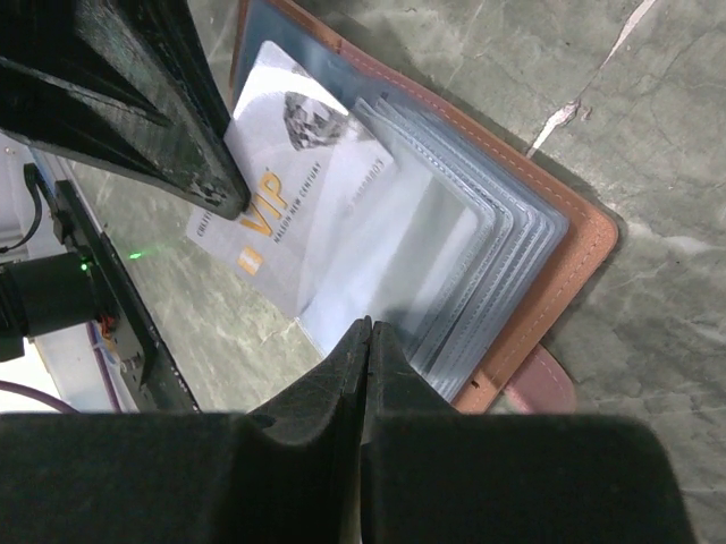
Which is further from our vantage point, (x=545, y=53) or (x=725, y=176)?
(x=545, y=53)

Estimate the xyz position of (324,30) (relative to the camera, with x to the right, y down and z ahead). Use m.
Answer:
(-0.012, -0.078, 0.158)

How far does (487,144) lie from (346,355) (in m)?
0.067

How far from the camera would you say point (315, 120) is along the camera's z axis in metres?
0.148

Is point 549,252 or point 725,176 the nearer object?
point 725,176

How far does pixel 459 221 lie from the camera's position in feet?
0.401

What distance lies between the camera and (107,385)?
1.712 ft

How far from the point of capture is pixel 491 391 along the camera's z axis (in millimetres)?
145

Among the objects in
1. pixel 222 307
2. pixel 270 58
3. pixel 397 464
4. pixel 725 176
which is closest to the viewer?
pixel 397 464

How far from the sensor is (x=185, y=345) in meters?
0.347

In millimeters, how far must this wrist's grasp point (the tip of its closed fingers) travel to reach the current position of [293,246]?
44

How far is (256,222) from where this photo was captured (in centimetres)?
17.5

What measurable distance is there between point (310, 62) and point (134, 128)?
0.060m

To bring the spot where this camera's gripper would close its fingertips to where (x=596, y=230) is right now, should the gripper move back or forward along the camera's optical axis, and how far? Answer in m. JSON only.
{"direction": "back", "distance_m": 0.036}

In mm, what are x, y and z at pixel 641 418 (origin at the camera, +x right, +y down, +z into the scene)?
(70, 37, 119)

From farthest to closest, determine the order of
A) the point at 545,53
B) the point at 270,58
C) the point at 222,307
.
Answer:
1. the point at 222,307
2. the point at 270,58
3. the point at 545,53

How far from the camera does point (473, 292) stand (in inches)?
5.04

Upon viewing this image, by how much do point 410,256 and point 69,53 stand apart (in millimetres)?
119

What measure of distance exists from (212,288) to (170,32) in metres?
0.165

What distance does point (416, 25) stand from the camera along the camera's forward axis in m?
0.140

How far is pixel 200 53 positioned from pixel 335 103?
0.167 feet

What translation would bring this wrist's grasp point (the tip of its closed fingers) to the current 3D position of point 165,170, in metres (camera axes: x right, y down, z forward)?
(-0.069, -0.052, 0.018)

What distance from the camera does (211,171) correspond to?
0.536 feet

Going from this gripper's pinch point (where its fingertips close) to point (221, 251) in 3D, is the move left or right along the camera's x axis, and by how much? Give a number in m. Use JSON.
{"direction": "left", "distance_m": 0.056}

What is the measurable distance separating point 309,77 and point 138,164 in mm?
66

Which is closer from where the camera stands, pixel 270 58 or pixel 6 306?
pixel 270 58

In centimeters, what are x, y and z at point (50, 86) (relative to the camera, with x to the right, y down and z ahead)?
(-9.8, -5.8, 15.8)
